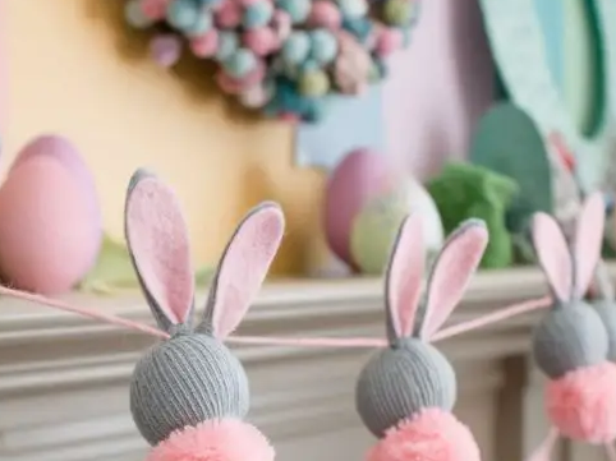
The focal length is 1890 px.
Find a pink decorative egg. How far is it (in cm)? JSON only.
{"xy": [44, 220], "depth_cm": 97.4}
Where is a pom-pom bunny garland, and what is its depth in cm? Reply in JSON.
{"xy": [198, 381], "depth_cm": 76.8}
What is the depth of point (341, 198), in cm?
130.9
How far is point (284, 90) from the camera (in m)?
1.313
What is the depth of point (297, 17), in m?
1.283
